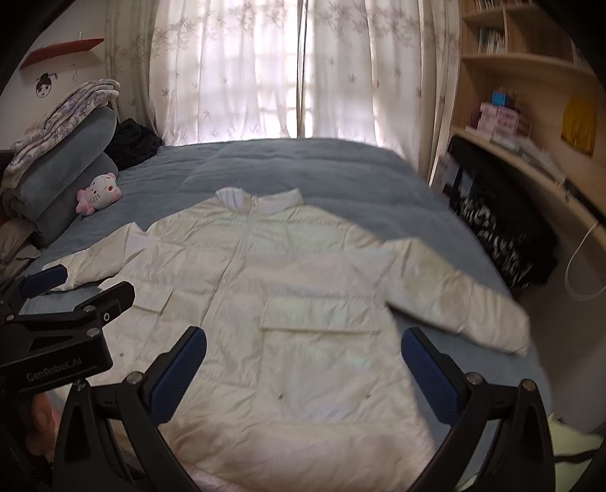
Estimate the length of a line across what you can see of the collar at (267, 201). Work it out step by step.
Physical size ≈ 21.9 cm
Opposite edges: (218, 200), (303, 202)
Size in the image = sqrt((303 - 218)^2 + (202 - 200)^2) = 85 px
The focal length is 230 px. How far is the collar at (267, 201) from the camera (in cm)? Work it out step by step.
Distance = focal length * physical size / size in the image = 230 * 21.9 / 85 = 59.3 cm
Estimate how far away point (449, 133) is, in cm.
102.8
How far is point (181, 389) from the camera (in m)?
0.075
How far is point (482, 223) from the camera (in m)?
0.748
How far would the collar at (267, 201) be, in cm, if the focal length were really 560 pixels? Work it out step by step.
Distance = focal length * physical size / size in the image = 560 * 21.9 / 85 = 144.3 cm
